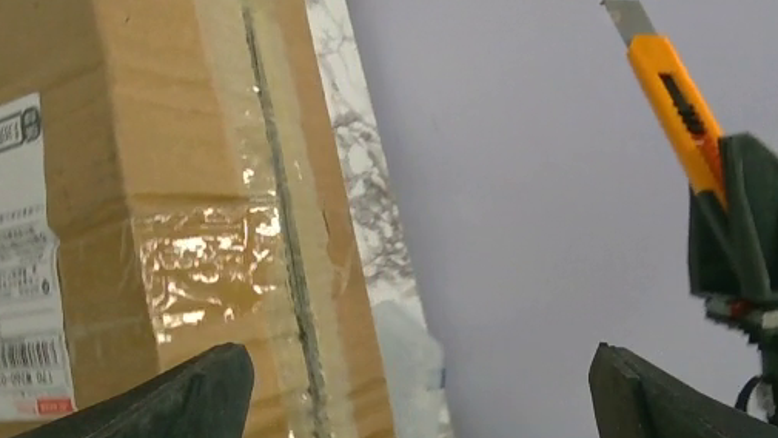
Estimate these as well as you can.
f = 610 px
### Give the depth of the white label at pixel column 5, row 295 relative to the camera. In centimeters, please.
About 24.0 centimeters.

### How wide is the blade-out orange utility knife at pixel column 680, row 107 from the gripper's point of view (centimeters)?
2.4 centimeters or so.

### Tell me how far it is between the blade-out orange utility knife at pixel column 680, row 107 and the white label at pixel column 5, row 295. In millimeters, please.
I'd say 322 millimeters.

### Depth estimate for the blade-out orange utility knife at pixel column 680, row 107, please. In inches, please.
I'd say 12.3 inches.

